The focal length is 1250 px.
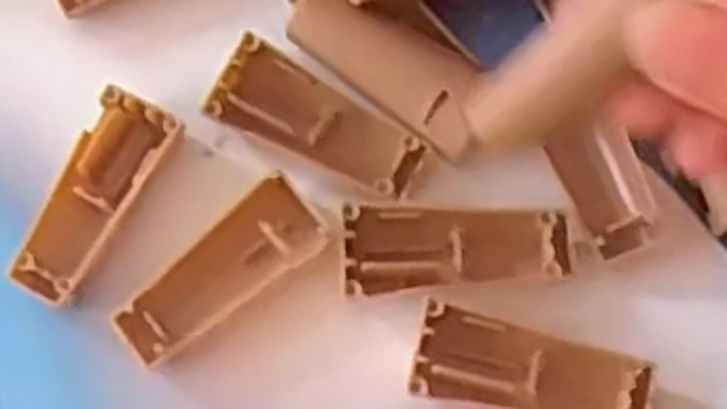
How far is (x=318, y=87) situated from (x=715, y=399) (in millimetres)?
108

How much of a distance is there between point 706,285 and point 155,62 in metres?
0.14

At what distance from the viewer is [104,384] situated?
26.8 centimetres

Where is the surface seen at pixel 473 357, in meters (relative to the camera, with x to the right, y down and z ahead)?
(0.023, 0.032, 0.261)

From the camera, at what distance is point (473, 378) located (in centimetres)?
25.9

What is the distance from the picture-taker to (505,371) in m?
0.26

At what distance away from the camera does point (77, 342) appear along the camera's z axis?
0.27m

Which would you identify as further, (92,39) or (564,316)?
(92,39)

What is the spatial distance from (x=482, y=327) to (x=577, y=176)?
40mm

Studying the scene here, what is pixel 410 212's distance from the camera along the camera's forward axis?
0.27 metres

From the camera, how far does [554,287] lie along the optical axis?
0.880 feet

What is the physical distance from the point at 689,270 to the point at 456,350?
0.05 metres

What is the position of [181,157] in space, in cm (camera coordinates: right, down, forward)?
(-4.1, -1.1, 28.2)

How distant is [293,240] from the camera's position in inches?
10.98

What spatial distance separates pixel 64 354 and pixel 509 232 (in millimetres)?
100

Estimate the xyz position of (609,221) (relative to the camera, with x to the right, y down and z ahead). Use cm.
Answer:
(5.3, 0.4, 27.2)

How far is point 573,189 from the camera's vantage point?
0.27m

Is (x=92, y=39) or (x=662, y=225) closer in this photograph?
(x=662, y=225)

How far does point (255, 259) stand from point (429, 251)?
39mm

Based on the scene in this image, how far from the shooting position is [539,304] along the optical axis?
0.27m
